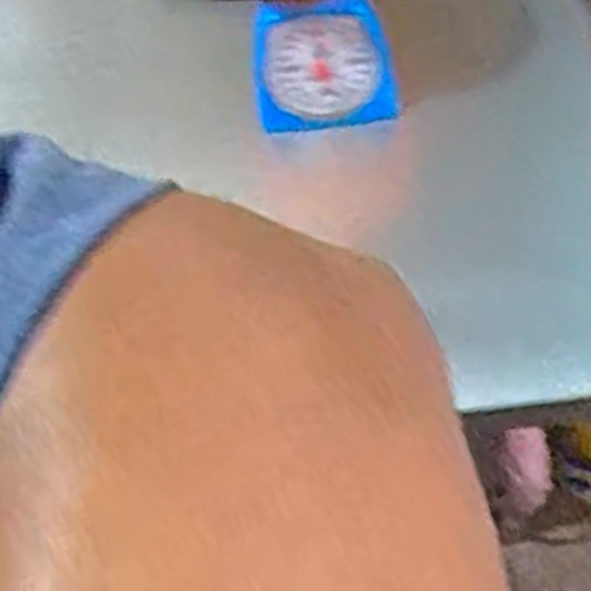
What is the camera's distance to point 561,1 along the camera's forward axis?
895mm

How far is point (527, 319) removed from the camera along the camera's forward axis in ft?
2.510

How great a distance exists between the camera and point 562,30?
0.901 m

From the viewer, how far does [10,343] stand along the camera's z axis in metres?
0.167

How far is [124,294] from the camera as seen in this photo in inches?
6.45

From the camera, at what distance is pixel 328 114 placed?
33.67 inches

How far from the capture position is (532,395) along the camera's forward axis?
0.705 m

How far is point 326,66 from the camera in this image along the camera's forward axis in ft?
2.668

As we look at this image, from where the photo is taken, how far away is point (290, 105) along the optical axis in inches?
33.92
